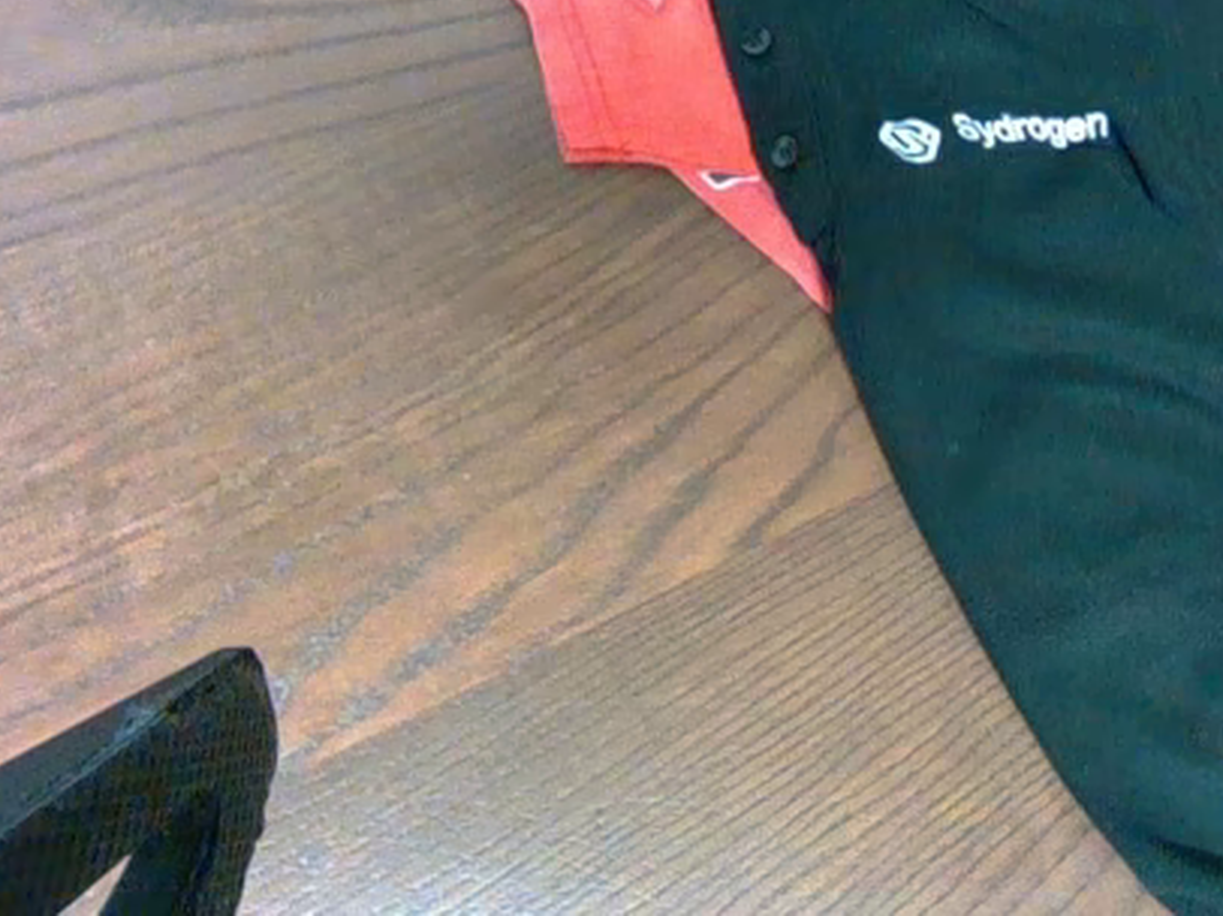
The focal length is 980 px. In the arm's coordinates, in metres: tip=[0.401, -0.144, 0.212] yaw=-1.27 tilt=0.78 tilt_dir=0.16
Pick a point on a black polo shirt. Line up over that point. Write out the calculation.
Black polo shirt: at (1128, 182)
Spot straight below the gripper: (640, 720)
Gap right in the picture ~ 0.168 m
Gap up in the picture ~ 0.187 m
Picture right, in the arm's axes = (cos(yaw), sin(yaw)) = (cos(-1.27), sin(-1.27)) = (0.296, -0.955)
Picture up, in the arm's axes = (-sin(yaw), cos(yaw)) = (0.955, 0.296)
Move = gap right * picture right + gap up * picture up = 0.168 * (0.296, -0.955) + 0.187 * (0.955, 0.296) = (0.228, -0.105) m
Goal = tip + move = (0.401, -0.144) + (0.228, -0.105) = (0.629, -0.249) m
Length of the move = sqrt(0.228**2 + (-0.105)**2) = 0.251 m
Lined up to begin with (within 0.02 m)? 0.251 >= 0.02, so no
